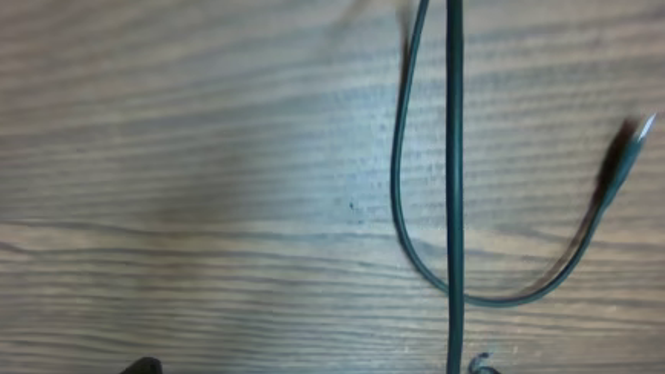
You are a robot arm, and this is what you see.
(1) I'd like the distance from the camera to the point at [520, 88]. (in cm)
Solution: approximately 26.0cm
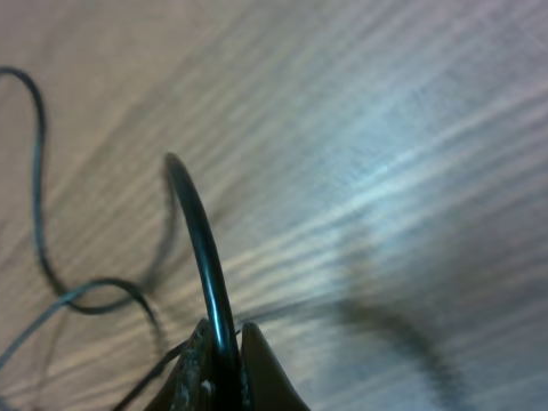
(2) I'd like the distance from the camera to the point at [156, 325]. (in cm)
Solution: approximately 22.6cm
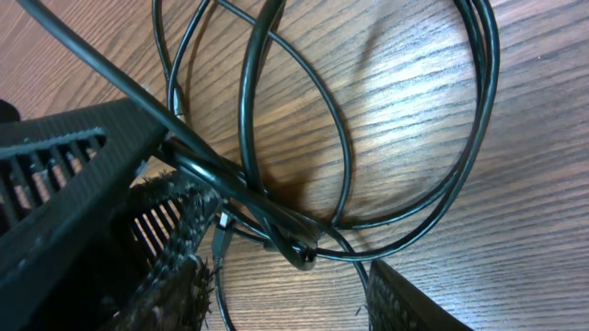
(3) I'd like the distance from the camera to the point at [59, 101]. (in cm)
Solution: approximately 30.8cm
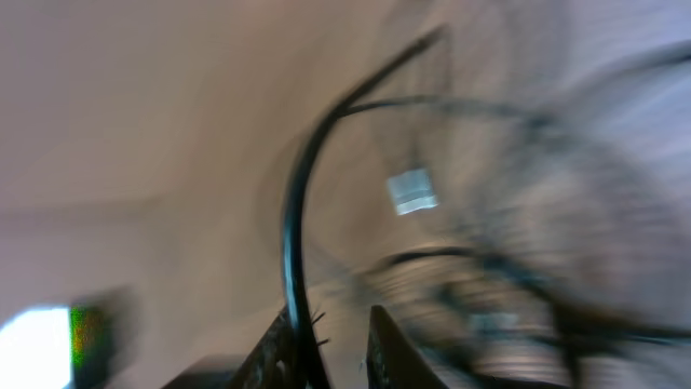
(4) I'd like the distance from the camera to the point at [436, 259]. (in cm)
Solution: approximately 24.5cm
